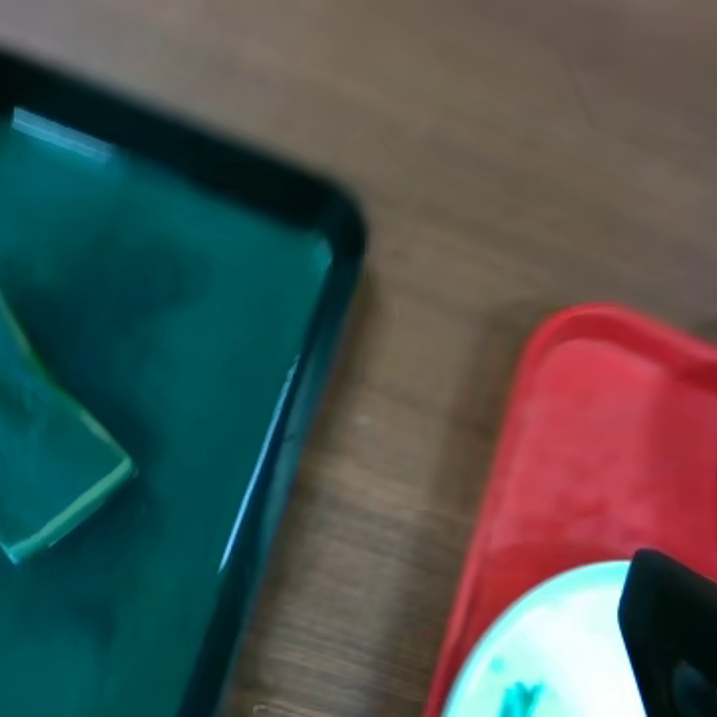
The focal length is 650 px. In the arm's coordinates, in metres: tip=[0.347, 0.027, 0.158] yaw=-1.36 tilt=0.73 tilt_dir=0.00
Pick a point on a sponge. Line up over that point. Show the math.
Sponge: pixel (36, 459)
Going straight down, the gripper lands at: (215, 549)
Error right in the image ≈ -0.066 m
Error up in the image ≈ 0.031 m
Image right, in the arm's axes = (cos(yaw), sin(yaw)) = (cos(-1.36), sin(-1.36)) = (0.209, -0.978)
Image up, in the arm's axes = (-sin(yaw), cos(yaw)) = (0.978, 0.209)
Move = error right × image right + error up × image up = -0.066 × (0.209, -0.978) + 0.031 × (0.978, 0.209) = (0.017, 0.071) m
New position = tip + move = (0.347, 0.027) + (0.017, 0.071) = (0.364, 0.098) m
Distance to move = √(0.017² + 0.071²) = 0.073 m
Lined up before the move (within 0.02 m)? 0.073 ≥ 0.02, so no
